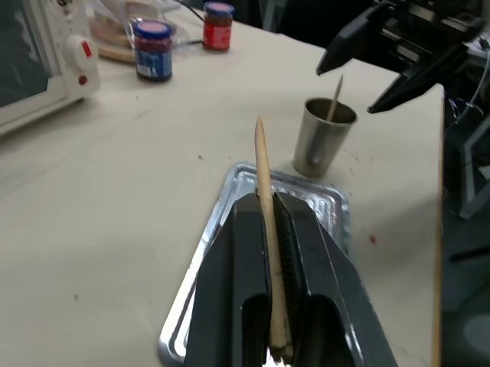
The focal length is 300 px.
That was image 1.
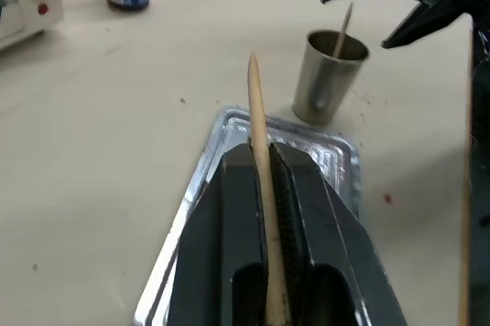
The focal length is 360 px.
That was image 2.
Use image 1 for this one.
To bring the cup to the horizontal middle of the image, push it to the left.
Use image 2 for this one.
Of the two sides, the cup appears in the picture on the right.
